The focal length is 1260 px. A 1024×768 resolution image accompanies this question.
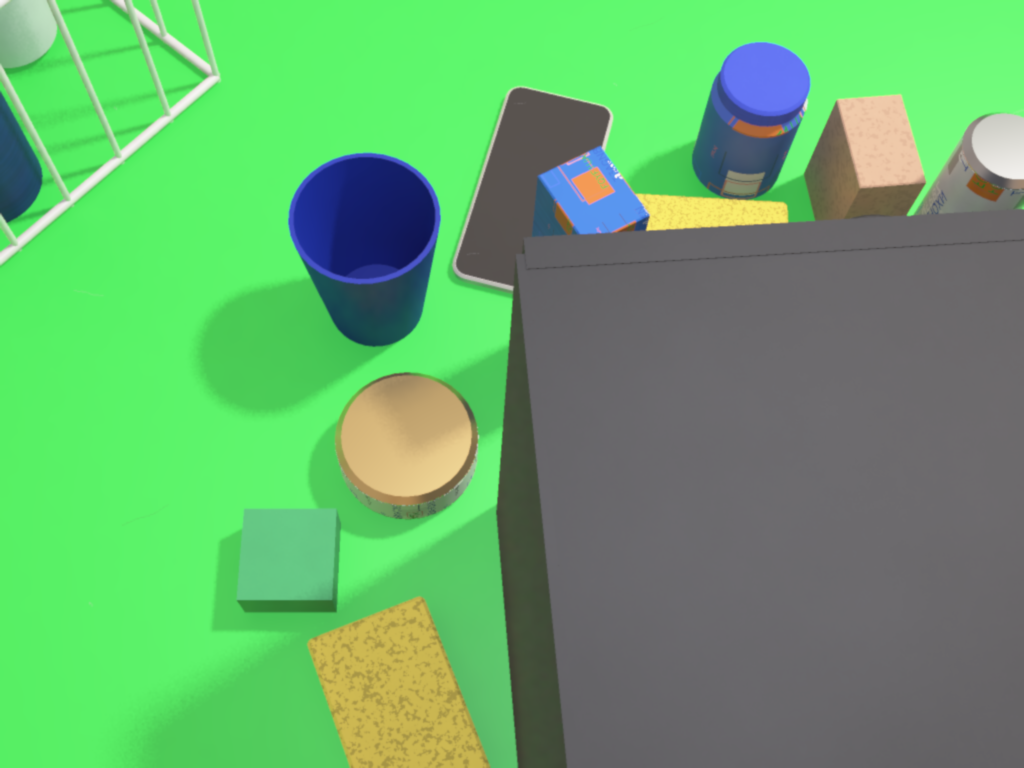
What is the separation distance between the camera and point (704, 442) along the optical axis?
1.472 feet

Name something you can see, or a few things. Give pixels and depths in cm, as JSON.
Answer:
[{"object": "box", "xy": [865, 161], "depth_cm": 77.5}, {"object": "phone", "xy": [512, 173], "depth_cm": 85.4}]

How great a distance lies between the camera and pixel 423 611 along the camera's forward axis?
711 mm

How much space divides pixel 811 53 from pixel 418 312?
35.9 centimetres

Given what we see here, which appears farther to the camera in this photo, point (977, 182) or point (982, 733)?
point (977, 182)

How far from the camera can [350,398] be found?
0.759 m

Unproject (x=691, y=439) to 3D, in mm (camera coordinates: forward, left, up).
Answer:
(449, -64, -20)

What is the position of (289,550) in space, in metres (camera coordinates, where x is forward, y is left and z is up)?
(0.722, 0.127, -0.095)

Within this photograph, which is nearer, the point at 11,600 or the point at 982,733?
the point at 982,733

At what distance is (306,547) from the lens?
28.46 inches

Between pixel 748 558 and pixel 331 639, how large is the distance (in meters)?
0.337

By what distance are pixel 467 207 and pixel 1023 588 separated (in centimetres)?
50.5

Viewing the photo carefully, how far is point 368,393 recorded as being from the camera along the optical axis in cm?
75.6

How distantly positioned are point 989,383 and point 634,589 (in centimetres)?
15.5

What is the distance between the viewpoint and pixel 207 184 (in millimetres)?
852

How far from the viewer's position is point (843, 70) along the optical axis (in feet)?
2.983

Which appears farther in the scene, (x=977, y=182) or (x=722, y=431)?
(x=977, y=182)

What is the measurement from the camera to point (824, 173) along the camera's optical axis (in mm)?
829
